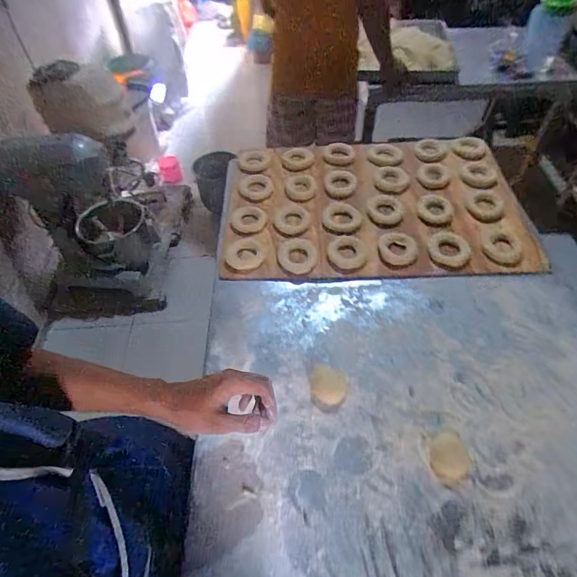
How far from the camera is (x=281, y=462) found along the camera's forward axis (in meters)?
0.511

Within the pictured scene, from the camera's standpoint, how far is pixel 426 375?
582mm

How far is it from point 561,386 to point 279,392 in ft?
1.358

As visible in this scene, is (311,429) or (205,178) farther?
(205,178)

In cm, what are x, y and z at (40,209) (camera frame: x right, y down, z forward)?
(-115.3, -36.6, 179.1)

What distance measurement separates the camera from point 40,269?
1849 millimetres

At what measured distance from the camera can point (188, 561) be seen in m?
0.442

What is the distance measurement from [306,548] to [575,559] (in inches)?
12.02

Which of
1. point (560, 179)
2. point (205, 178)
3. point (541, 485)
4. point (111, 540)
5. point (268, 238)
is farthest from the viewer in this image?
point (205, 178)

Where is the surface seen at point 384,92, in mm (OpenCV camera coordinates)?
(387, -790, 1556)

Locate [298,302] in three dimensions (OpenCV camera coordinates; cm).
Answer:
(1.7, 2.5, 67.9)

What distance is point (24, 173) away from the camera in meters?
1.758

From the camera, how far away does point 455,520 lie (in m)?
0.462

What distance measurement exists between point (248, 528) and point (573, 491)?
403mm

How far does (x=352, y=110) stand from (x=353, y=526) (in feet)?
5.526

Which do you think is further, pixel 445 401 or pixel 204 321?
pixel 204 321

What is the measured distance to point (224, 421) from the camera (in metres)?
0.442

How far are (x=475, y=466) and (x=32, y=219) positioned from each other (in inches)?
78.91

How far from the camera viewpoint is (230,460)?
0.513 meters

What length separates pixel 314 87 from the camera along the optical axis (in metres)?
1.564

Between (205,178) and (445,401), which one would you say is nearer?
(445,401)

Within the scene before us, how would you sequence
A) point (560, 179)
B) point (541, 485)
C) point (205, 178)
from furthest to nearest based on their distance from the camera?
point (205, 178), point (560, 179), point (541, 485)

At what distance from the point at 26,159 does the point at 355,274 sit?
175.7 cm
